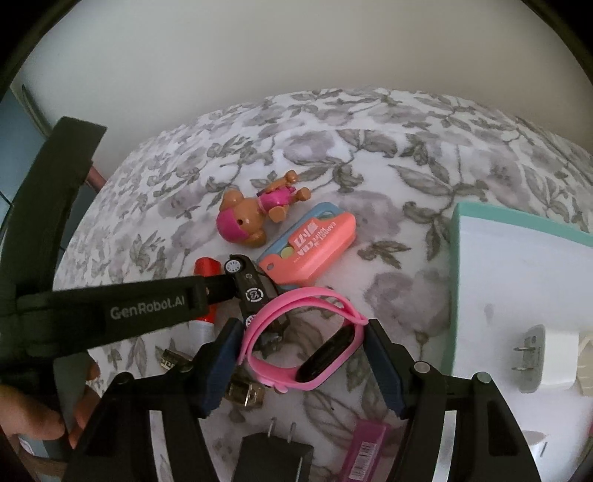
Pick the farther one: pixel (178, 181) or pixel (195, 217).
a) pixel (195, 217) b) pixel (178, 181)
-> b) pixel (178, 181)
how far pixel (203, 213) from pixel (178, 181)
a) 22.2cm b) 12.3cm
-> b) 12.3cm
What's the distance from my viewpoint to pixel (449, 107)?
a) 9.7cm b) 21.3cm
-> b) 21.3cm
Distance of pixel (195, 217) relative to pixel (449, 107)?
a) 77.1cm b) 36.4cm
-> b) 36.4cm
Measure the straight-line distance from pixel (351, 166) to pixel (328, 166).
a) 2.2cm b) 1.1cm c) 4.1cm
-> a) 2.2cm
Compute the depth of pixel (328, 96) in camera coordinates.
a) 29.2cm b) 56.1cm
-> a) 29.2cm
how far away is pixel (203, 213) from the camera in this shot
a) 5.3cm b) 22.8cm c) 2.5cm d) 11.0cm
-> b) 22.8cm
